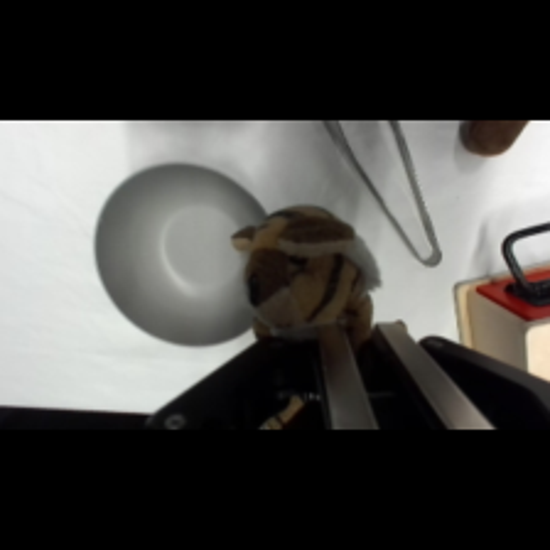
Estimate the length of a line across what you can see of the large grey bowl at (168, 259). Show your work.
True size ≈ 17.6 cm
Edge pixels: (166, 340), (188, 164)
Size in pixels = sqrt((188 - 166)^2 + (340 - 164)^2) = 177 px
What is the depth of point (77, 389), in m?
0.402
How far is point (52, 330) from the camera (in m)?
0.376
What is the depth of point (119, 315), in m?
0.367
